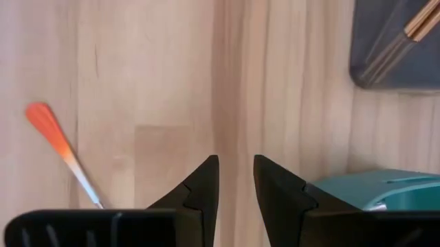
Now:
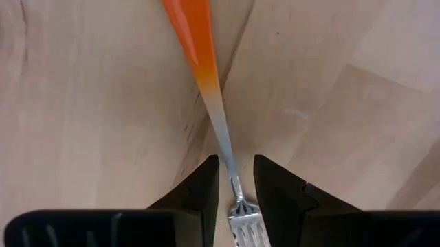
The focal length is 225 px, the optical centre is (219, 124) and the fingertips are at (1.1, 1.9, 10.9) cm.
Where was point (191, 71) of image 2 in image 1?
[53, 147]
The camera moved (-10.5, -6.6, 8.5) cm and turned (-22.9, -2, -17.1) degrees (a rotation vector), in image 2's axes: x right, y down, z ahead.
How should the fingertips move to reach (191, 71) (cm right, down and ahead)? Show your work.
Match in image 1: (53, 147)
Lens distortion: small
Corrected for the turn = (53, 147) rotated by (22.9, 2, 17.1) degrees = (66, 4)
Disparity in x = 66 - 191 = -125 px
Pixels from centre = 66 - 219 = -153 px
Depth = (focal length × move right - pixels from centre × move ahead) / disparity = (225 × (-10.5) - (-153) × 8.5) / (-125) = (-2362.5 - (-1300.5)) / (-125) = -1062 / (-125) = 8.5 cm
Right of the camera = (x - centre x) × depth / focal length = (191 - 219) × 8.5 / 225 = -1.1 cm
Down from the camera = (y - centre y) × depth / focal length = (71 - 124) × 8.5 / 225 = -2.0 cm
From the fingertips = (right, down, depth) - fingertips = (-1.1, -2.0, 8.5) - (1.1, 1.9, 10.9) = (-2.2, -3.9, -2.4) cm
Between the fingers? no
